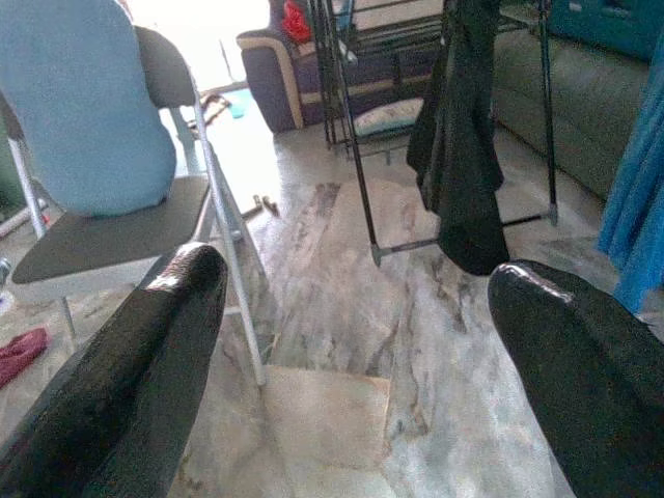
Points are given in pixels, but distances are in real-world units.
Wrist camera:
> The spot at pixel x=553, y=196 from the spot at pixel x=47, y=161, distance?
approximately 125.0 centimeters
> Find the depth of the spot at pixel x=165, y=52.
approximately 85.7 centimeters
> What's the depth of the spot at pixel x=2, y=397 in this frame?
approximately 106.2 centimeters
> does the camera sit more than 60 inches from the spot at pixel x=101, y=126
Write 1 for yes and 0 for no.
0
